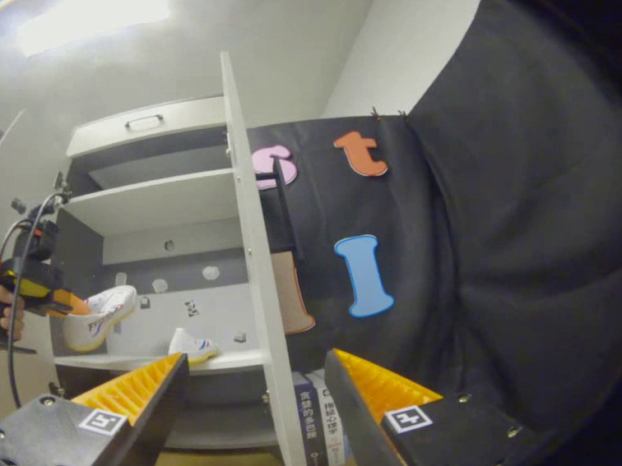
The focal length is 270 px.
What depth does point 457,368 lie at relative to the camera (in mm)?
821

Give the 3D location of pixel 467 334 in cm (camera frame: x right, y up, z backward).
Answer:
(65.0, -43.0, -84.0)

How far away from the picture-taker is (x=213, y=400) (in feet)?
1.791

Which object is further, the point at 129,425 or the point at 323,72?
the point at 323,72

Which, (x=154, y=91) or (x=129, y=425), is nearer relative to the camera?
(x=129, y=425)

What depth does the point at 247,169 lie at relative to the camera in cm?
26.0

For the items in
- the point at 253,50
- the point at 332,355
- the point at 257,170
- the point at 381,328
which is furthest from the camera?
the point at 253,50

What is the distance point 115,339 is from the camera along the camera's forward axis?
558mm

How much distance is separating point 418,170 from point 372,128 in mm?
330

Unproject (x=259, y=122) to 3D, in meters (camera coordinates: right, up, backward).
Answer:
(-0.443, 1.221, -2.310)

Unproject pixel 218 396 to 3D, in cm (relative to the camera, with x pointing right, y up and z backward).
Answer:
(-22.7, -50.9, -55.8)

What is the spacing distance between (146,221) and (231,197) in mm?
282

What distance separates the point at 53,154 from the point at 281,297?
85.1 cm

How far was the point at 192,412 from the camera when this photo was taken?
46.2cm

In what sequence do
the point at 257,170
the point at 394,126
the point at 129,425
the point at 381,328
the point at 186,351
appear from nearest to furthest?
1. the point at 129,425
2. the point at 186,351
3. the point at 381,328
4. the point at 257,170
5. the point at 394,126

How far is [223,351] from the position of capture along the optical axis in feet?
2.122

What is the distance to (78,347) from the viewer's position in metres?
0.283

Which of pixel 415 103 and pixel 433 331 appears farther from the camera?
pixel 415 103

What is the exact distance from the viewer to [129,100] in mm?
1477

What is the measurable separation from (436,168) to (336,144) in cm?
46.3

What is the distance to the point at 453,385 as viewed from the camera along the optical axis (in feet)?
2.606

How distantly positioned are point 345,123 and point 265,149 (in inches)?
17.08

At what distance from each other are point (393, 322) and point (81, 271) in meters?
1.001
